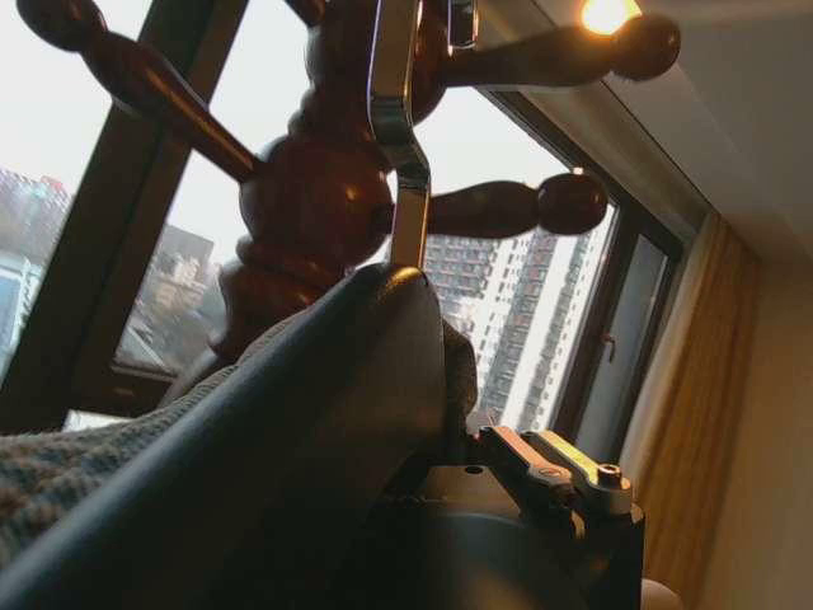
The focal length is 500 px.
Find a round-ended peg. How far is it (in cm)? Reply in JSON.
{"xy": [572, 197], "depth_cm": 20.7}
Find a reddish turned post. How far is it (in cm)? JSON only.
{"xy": [314, 193], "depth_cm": 24.7}
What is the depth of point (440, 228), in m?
0.235
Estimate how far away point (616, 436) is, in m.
2.297
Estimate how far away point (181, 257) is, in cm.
126.5
